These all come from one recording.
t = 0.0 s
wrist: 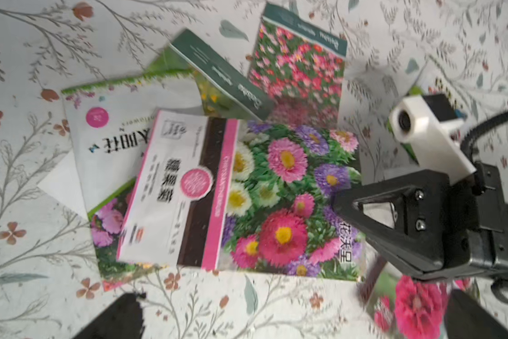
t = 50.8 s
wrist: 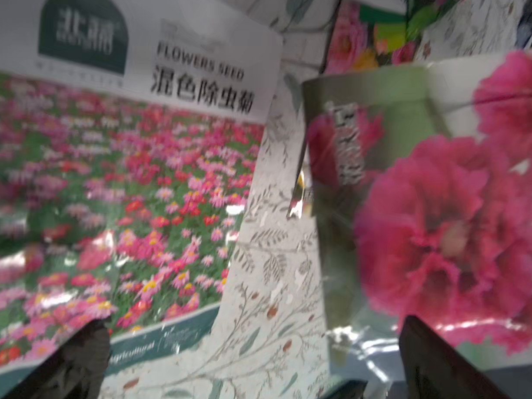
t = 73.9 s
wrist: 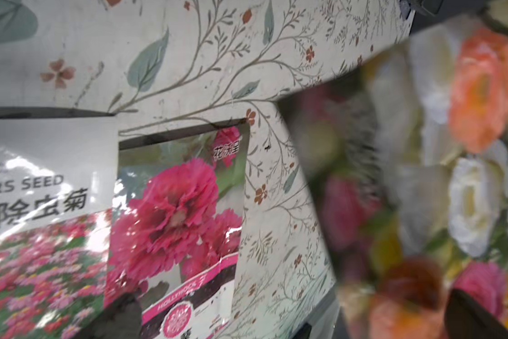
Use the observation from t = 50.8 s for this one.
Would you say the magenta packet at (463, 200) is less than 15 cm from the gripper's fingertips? yes
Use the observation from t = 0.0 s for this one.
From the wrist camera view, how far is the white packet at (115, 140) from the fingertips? 21.4 cm
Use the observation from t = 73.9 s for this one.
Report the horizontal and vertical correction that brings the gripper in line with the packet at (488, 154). right: 6.0 cm, then up: 4.2 cm
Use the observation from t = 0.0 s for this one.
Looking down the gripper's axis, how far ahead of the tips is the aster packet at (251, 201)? 11.8 cm
